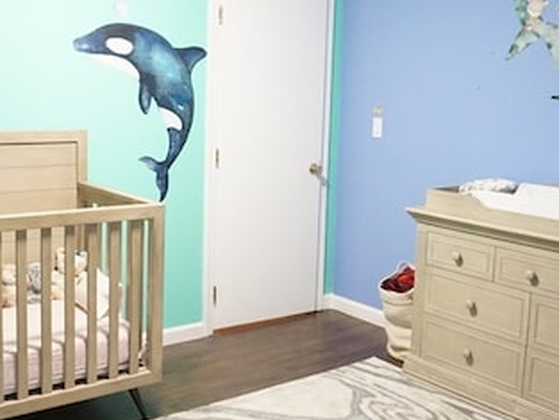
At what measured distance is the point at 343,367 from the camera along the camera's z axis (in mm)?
3722

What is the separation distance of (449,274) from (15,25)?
7.27ft

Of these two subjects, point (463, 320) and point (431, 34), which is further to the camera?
point (431, 34)

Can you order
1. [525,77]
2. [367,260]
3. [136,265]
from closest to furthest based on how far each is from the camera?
[136,265], [525,77], [367,260]

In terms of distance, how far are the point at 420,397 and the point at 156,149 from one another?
174cm

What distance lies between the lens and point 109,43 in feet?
11.7

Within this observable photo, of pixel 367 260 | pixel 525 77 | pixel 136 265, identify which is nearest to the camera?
pixel 136 265

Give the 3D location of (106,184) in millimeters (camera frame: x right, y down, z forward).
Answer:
(-856, -124, 3681)

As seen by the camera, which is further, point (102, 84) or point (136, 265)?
point (102, 84)

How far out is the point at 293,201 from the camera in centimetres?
440

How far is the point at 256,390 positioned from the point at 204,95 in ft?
5.02

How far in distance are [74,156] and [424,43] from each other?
6.25 feet

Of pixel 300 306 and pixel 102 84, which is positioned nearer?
pixel 102 84

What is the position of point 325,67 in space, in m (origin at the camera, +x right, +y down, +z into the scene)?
(0.27, -0.83, 4.41)

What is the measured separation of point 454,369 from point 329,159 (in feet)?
5.18

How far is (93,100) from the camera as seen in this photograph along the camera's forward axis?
3573mm

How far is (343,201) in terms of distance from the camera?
4.56 m

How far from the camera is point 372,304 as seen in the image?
4.48 m

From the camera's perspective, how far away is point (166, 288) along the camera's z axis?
397 cm

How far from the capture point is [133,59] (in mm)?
3665

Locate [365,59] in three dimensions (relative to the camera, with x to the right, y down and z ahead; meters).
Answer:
(0.49, -0.86, 4.34)

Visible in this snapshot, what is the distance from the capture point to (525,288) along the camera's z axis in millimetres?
3092

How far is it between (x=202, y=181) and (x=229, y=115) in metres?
0.39
